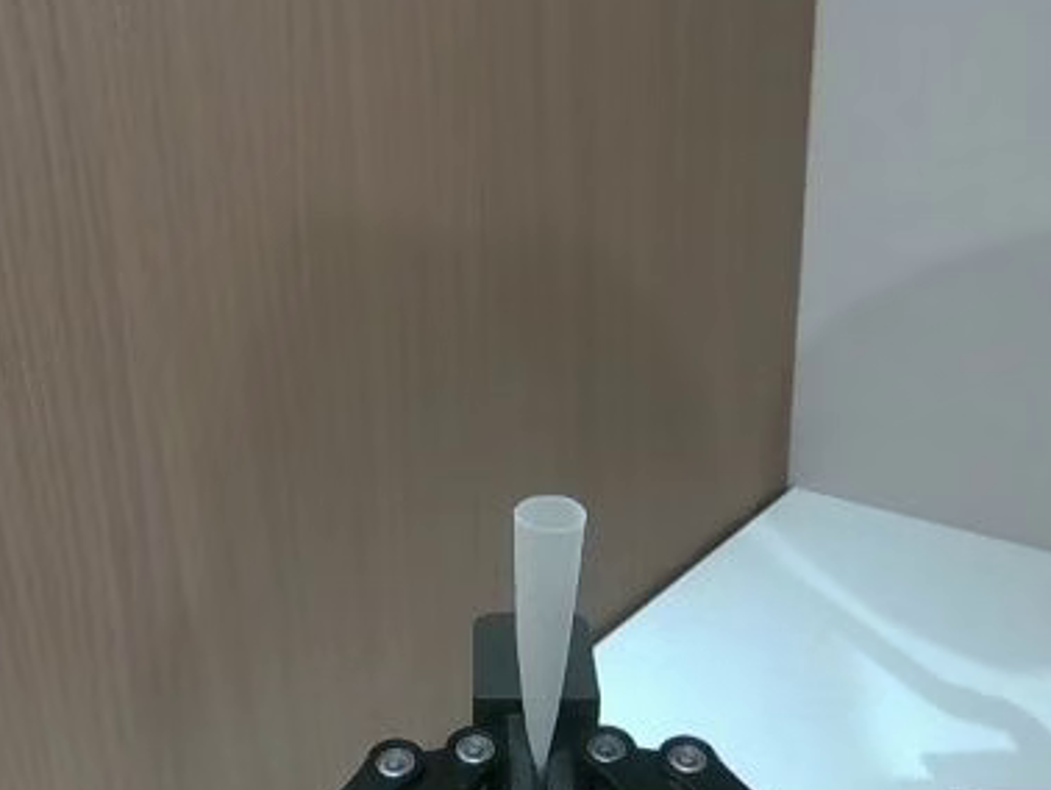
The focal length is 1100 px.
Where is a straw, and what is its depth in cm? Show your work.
Pixel: (549, 599)
Opposite edges: (549, 496), (549, 752)
Span in the image = 752 - 496 = 256 px
Real span: about 3.7 cm
Depth = focal length * real span / span in the image = 1100 * 3.7 / 256 = 15.9 cm
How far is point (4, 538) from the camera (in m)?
0.354
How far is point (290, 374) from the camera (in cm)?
43.7
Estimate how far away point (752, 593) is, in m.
0.728
